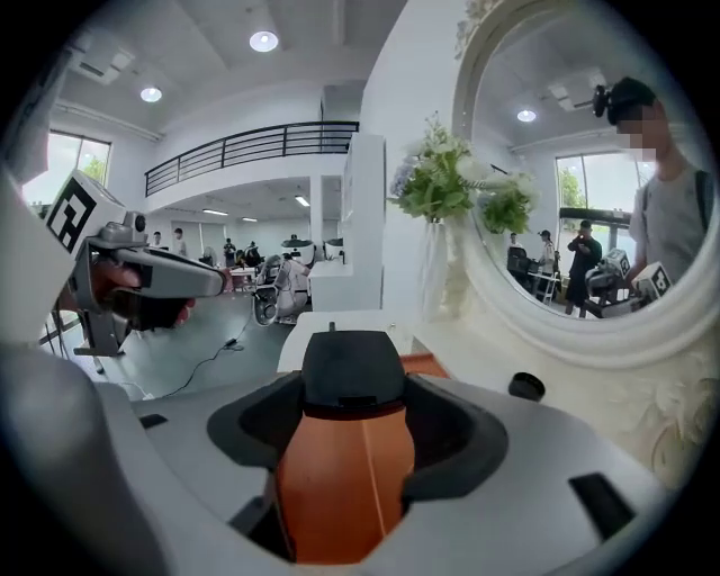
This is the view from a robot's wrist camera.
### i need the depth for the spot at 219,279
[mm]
140 mm, roughly.

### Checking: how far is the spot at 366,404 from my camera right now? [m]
Roughly 0.095 m.

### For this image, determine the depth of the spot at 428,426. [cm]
About 8.0 cm.

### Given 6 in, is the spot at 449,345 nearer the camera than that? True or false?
False

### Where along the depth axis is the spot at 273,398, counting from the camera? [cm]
Its depth is about 7.6 cm.

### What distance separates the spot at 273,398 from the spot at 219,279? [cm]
About 12.9 cm apart.

